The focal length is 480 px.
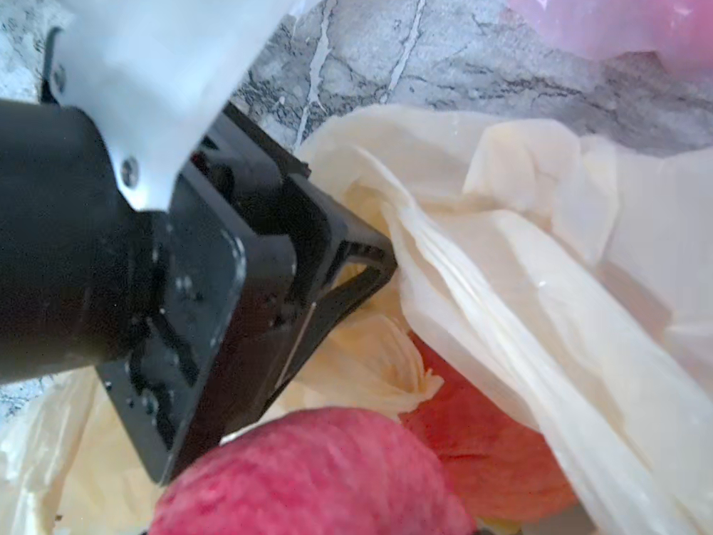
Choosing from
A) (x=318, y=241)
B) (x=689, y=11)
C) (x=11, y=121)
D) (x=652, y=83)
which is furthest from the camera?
(x=652, y=83)

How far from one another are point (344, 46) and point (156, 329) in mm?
245

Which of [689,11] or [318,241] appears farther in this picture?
[689,11]

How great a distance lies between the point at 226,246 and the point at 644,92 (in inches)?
10.06

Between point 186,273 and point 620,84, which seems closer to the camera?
point 186,273

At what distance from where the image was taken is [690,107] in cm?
25.4

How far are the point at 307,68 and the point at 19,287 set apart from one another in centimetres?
24.9

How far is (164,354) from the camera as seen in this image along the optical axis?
10.2 cm

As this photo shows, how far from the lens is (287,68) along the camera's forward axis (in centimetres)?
30.3

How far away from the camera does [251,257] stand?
0.283ft

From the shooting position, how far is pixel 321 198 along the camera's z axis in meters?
0.119

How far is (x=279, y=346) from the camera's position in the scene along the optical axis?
106mm

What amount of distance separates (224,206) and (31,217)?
0.035m

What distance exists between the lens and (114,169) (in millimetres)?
96

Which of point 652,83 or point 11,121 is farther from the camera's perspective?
point 652,83

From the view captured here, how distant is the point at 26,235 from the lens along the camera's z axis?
82mm

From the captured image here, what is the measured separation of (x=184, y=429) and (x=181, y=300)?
2.6cm

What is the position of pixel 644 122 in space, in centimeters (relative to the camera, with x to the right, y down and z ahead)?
(14.2, -6.7, 25.5)

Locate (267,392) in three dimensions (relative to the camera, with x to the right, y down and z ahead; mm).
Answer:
(-22, 29, 115)

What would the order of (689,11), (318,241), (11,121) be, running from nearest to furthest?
(11,121), (318,241), (689,11)

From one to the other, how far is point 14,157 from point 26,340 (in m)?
0.032

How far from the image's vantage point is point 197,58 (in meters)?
0.088

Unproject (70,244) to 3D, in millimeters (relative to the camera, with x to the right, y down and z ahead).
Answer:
(-55, -4, 88)
